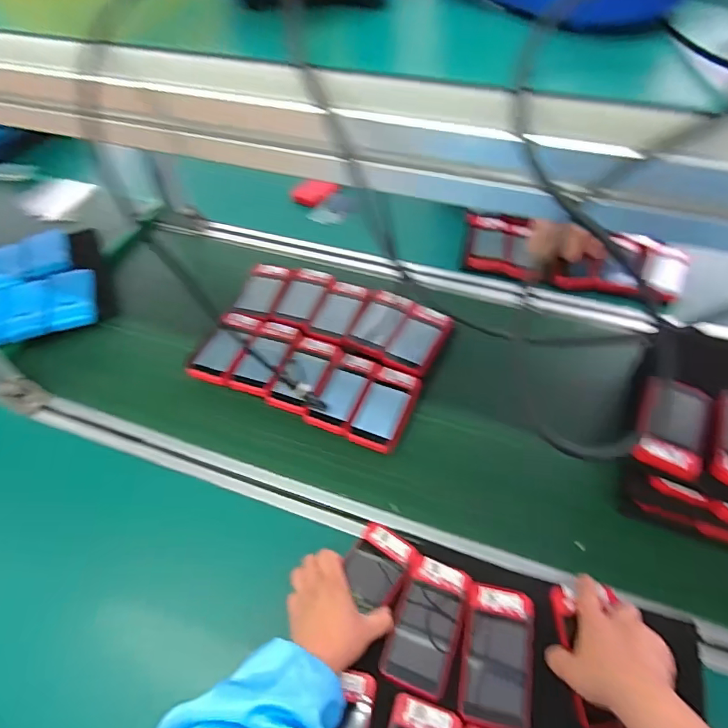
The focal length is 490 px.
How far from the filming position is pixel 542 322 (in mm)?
818

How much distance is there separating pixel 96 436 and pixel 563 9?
698 millimetres

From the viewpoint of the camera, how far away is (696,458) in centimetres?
52.3

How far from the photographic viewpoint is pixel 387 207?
0.924 metres

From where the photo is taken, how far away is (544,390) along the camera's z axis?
825 mm

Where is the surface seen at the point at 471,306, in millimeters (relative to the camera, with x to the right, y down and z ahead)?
(190, -103, 875)

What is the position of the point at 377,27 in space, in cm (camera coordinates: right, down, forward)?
(0.8, -20.2, 29.7)

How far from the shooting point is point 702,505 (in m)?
0.536

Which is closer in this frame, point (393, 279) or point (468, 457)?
point (468, 457)

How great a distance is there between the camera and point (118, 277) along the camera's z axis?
87.6cm

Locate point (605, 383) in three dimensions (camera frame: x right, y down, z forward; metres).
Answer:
(0.369, 0.030, 0.754)

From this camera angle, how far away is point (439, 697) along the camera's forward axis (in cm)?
46.0

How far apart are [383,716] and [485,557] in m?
0.196

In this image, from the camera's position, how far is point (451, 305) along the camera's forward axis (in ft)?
2.910

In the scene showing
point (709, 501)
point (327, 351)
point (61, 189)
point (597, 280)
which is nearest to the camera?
point (709, 501)

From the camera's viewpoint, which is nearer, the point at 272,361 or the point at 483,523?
the point at 483,523

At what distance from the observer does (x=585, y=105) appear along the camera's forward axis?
0.201 m

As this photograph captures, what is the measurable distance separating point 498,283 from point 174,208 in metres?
0.620

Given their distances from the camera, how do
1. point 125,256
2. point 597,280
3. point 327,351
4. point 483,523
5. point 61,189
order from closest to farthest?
point 483,523, point 327,351, point 597,280, point 125,256, point 61,189

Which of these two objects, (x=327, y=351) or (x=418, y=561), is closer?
(x=418, y=561)

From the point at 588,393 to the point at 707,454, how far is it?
0.794 feet

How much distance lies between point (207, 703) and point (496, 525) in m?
0.404

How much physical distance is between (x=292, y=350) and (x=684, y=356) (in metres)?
0.542
